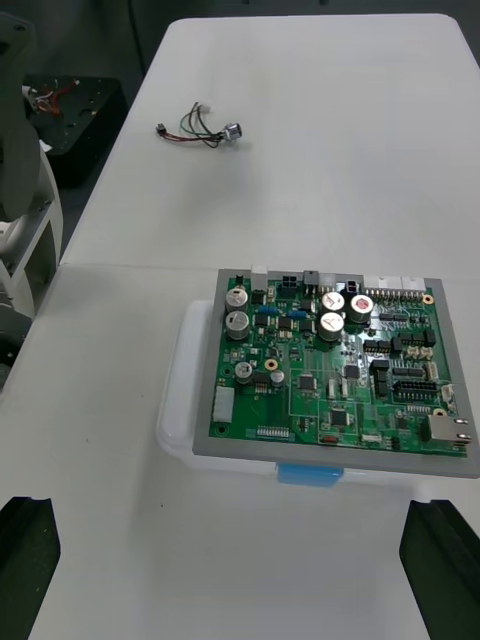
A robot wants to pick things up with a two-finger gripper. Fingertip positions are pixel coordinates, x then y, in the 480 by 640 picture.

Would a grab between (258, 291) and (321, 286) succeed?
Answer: No

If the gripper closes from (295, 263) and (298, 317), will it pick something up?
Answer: No

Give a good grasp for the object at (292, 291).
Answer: [[280, 265], [300, 314]]

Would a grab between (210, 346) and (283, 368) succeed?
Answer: No

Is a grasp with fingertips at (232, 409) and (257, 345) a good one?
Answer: Yes

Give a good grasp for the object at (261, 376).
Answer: [[225, 368], [294, 388]]

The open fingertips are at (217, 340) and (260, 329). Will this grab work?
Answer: Yes

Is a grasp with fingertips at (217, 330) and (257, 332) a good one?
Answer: Yes

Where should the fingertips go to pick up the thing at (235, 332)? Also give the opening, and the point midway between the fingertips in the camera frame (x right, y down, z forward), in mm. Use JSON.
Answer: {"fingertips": [[213, 329], [261, 329]], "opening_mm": 38, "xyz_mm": [3, 6, 313]}

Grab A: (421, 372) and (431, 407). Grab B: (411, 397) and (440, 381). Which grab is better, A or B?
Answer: A

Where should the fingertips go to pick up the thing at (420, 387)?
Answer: [[414, 374], [418, 405]]

